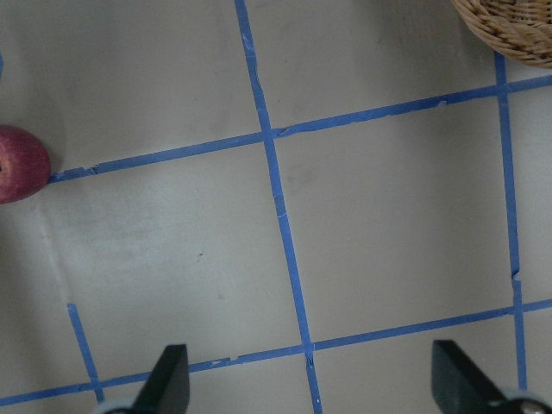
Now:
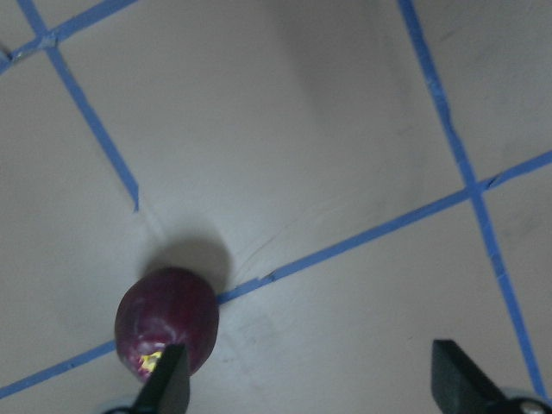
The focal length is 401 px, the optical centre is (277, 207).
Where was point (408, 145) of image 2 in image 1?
[220, 85]
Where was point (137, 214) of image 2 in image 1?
out of view
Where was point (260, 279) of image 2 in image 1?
[85, 169]
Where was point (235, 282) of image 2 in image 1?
[64, 167]
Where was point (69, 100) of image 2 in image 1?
out of view
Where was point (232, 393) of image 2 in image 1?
[43, 269]
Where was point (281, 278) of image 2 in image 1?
[102, 171]
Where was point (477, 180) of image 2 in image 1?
[271, 127]
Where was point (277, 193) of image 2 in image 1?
[111, 98]
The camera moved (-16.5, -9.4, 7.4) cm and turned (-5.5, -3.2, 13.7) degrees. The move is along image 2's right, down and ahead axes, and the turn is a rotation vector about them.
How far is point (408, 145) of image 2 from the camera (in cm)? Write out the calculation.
Match in image 1: (220, 85)
Lens distortion: small
With the camera's turn undone = (220, 85) rotated by (5.5, 3.2, -13.7) degrees = (209, 58)
Disparity in x = 209 - 408 = -199 px
Pixels from centre = 209 - 277 = -68 px
Depth = (focal length × move right - pixels from centre × move ahead) / disparity = (401 × (-16.5) - (-68) × 7.4) / (-199) = (-6616.5 - (-503.2)) / (-199) = -6113.3 / (-199) = 30.7 cm
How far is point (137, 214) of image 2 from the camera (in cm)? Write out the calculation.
Match in image 1: out of view, so can't triangulate
Estimated depth ≈ 31.9 cm
